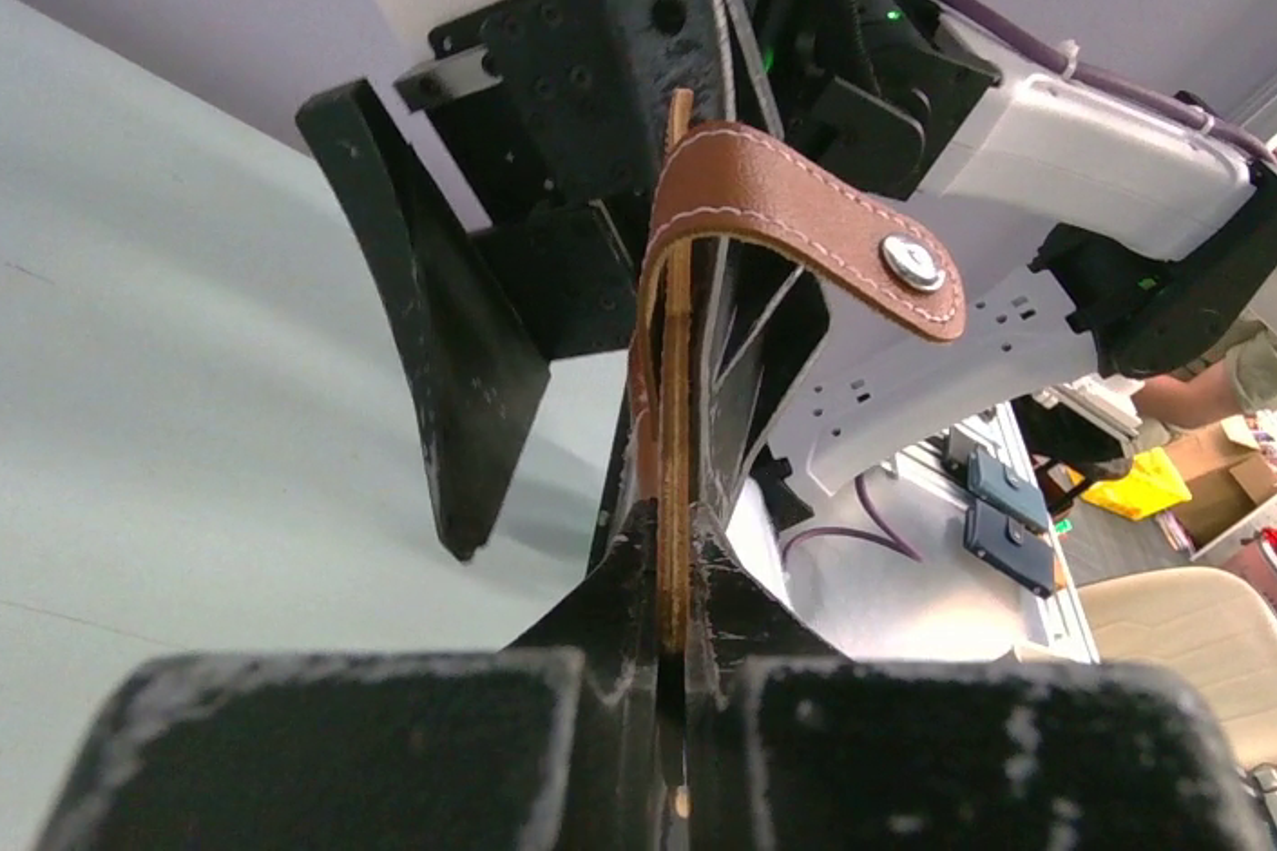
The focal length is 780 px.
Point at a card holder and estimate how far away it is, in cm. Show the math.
Pixel: (997, 538)
Endpoints: (966, 519), (1053, 575)
Apparent size = sqrt((1053 - 966)^2 + (575 - 519)^2) = 103 px
True size ≈ 11.6 cm
Depth = focal length * true size / apparent size = 780 * 11.6 / 103 = 87.8 cm
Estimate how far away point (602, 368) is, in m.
0.705
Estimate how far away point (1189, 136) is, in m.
0.356
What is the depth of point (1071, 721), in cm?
3.2
